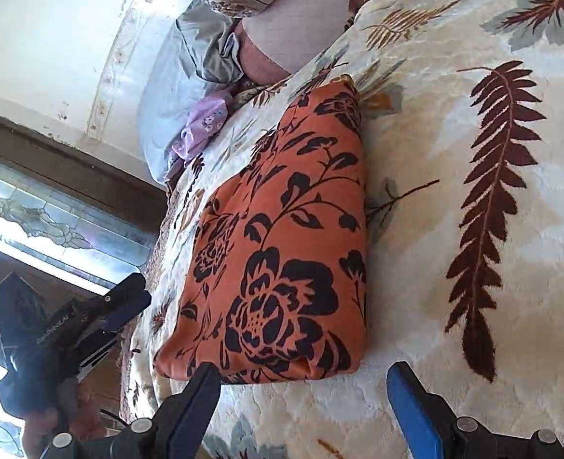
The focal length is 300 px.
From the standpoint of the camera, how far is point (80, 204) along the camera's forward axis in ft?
3.68

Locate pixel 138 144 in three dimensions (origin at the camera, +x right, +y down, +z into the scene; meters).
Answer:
(-0.697, -0.442, 1.296)

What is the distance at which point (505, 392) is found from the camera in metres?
0.08

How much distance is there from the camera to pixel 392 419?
0.381 ft

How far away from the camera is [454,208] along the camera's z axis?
0.486ft

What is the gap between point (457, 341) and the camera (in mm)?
112

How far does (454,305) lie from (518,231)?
0.165 ft

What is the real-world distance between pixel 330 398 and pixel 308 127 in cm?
21.0

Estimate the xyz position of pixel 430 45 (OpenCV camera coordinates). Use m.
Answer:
(0.156, -0.216, 0.255)

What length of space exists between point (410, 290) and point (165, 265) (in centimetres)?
65.9

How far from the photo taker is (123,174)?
128.7 cm

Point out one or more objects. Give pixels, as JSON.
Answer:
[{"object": "window", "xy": [31, 216]}]

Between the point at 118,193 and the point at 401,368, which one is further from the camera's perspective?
the point at 118,193

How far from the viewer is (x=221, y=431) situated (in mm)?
225

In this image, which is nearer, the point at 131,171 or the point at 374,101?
the point at 374,101

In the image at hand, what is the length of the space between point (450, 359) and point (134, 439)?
0.429ft

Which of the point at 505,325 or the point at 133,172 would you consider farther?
the point at 133,172

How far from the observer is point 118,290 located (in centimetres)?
24.8
